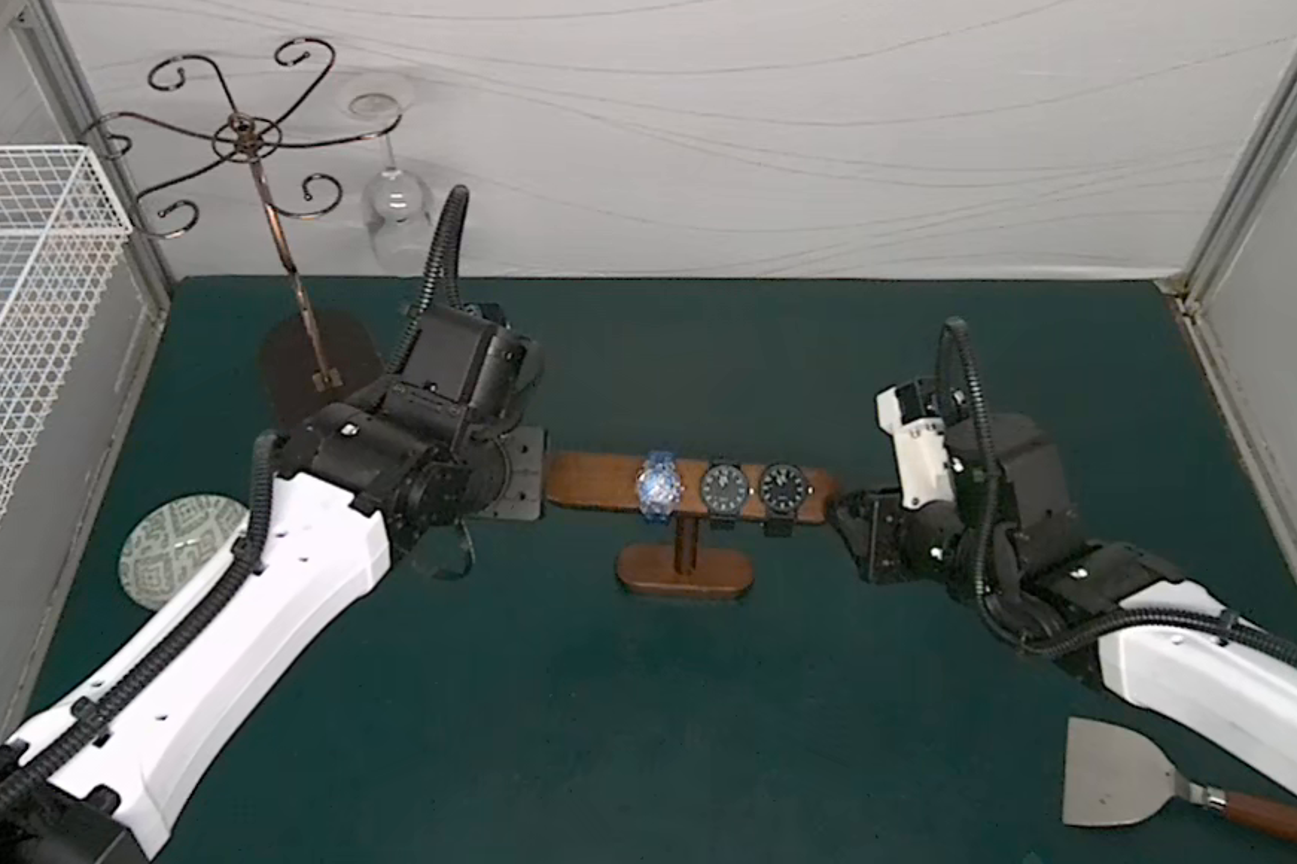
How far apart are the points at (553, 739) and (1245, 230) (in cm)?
91.0
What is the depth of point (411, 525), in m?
0.57
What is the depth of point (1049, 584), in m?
0.64
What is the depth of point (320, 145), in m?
0.87
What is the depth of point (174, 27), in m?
1.02
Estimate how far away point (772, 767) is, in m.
0.89
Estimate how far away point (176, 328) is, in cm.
120.3
